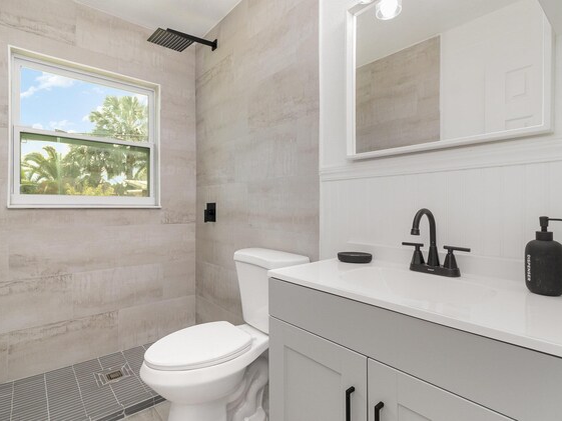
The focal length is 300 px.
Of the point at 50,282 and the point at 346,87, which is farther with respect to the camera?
the point at 50,282

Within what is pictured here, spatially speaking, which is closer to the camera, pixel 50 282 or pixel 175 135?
pixel 50 282

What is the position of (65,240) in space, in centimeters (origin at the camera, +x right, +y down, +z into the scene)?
(-144, 20, 194)

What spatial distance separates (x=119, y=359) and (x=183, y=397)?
1.18 meters

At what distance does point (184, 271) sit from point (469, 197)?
209cm

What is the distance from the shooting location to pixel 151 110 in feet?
7.77

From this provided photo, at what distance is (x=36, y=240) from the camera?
1.84 m

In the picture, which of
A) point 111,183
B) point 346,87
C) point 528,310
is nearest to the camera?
point 528,310

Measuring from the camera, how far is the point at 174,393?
3.80ft

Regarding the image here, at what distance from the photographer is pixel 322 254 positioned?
1.48 metres

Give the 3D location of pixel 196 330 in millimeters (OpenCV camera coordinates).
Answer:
(-420, 596, 1475)

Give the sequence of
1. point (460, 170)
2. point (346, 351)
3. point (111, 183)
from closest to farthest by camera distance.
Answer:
point (346, 351) < point (460, 170) < point (111, 183)

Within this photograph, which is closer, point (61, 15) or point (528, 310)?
point (528, 310)

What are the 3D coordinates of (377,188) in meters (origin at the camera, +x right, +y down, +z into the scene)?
(0.40, -0.09, 1.28)

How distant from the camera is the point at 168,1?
1973 mm

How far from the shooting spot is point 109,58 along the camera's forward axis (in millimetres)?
2101

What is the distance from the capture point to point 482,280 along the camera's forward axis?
98cm

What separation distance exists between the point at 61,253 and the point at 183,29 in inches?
73.7

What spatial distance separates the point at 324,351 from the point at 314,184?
0.84 meters

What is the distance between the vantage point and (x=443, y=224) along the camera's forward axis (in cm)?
110

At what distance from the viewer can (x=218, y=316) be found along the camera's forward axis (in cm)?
220

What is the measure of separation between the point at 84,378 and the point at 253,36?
94.3 inches

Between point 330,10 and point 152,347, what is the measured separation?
5.77 feet
